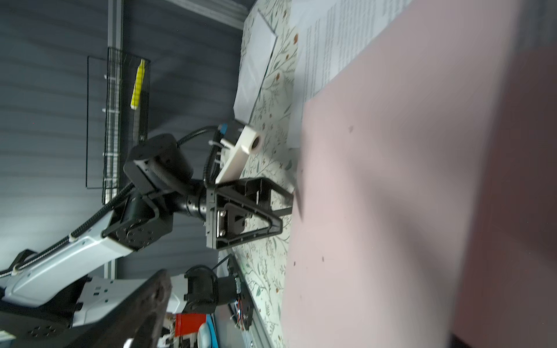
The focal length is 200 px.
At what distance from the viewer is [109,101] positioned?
58.0 centimetres

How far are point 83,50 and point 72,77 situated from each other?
0.076 metres

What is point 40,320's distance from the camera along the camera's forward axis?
1.020 feet

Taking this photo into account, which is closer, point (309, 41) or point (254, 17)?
point (309, 41)

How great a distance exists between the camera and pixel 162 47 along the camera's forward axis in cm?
63.5

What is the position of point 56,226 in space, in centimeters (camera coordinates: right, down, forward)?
(-64.6, 16.4, 59.3)

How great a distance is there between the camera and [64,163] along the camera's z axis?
0.575 meters

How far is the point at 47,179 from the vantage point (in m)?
0.566

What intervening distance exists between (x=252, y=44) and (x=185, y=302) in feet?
2.138

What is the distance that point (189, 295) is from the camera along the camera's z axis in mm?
455

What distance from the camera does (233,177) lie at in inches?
11.09

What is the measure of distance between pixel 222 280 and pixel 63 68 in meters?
0.703

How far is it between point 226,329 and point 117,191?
551 mm

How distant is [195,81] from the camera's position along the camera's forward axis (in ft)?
2.265

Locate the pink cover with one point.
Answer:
(392, 180)

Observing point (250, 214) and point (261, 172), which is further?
point (261, 172)

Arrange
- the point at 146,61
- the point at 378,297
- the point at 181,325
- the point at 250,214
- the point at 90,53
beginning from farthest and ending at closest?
the point at 181,325, the point at 90,53, the point at 146,61, the point at 250,214, the point at 378,297

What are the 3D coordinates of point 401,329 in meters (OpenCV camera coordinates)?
(0.050, 0.056, 0.073)
